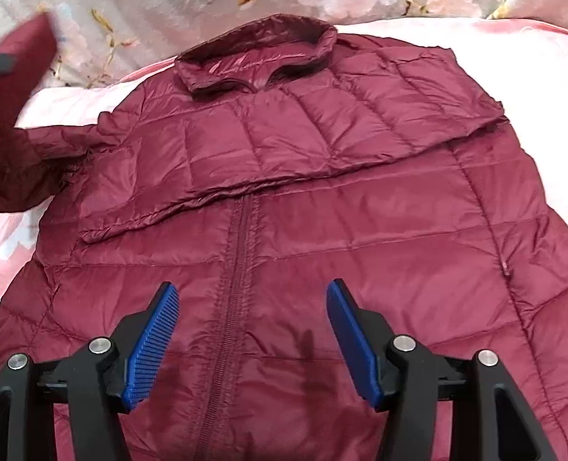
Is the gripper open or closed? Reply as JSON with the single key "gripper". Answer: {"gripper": "open"}
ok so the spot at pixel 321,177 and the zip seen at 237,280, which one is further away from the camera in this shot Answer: spot at pixel 321,177
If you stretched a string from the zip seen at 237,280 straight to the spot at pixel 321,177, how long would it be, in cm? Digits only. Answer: 10.2
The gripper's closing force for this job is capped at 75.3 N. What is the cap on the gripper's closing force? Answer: 75.3 N
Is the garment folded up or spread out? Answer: The garment is spread out.
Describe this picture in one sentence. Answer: A dark red quilted jacket lies spread out on a pale, floral-patterned fabric surface, with two black gripper fingers with blue pads in the foreground.
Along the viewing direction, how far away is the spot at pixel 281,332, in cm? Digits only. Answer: 15.8
